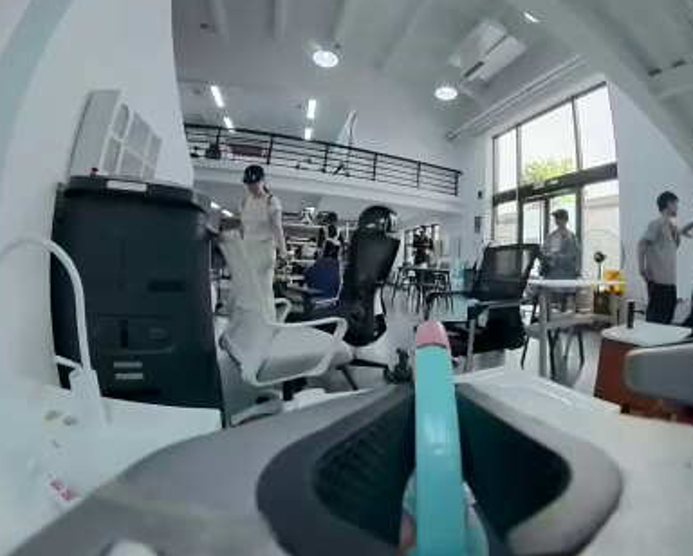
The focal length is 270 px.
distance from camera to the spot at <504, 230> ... 505 centimetres
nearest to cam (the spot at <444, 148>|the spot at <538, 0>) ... the spot at <538, 0>
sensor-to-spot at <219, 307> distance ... 392 centimetres
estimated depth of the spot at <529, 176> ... 432 centimetres
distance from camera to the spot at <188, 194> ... 89 centimetres
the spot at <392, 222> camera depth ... 157 centimetres
